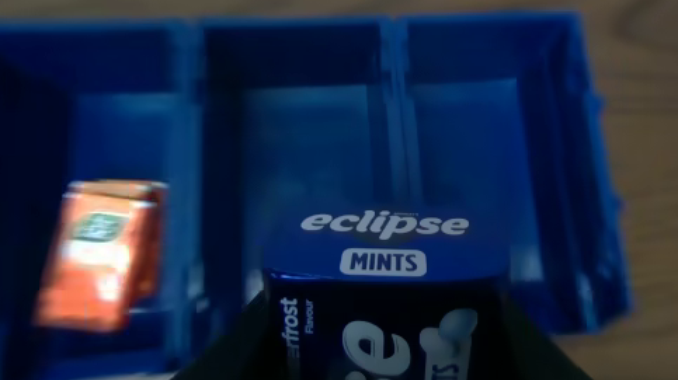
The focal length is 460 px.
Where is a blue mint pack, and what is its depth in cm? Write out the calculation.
Pixel: (385, 276)
Opposite edges: (268, 299), (501, 299)
Size in pixels = 501 − 268 = 233 px
True size ≈ 3.2 cm
Distance from the camera = focal length × true size ÷ size in pixels = 460 × 3.2 ÷ 233 = 6.3 cm
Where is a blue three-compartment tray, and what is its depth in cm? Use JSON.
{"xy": [278, 115], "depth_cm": 28.7}
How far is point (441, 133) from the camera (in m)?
0.296
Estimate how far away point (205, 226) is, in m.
0.202
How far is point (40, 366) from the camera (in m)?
0.220
